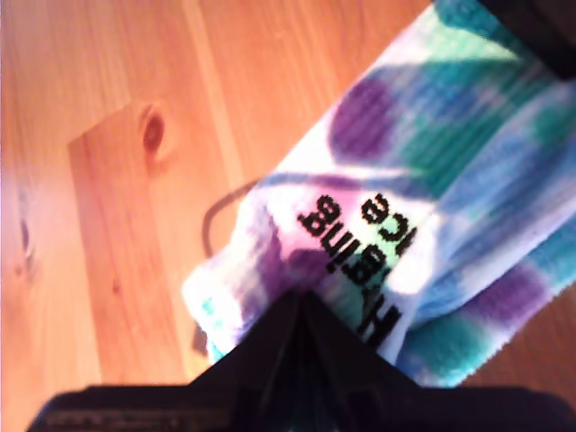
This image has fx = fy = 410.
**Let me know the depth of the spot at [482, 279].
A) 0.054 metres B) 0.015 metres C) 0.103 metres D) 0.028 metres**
C) 0.103 metres

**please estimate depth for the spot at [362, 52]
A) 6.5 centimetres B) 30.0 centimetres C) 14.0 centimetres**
C) 14.0 centimetres

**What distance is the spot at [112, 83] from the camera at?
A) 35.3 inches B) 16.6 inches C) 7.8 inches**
C) 7.8 inches

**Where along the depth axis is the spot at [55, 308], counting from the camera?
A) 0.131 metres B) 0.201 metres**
B) 0.201 metres

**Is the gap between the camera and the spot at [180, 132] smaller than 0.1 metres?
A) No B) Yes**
A) No

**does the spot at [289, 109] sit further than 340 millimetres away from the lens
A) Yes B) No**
B) No

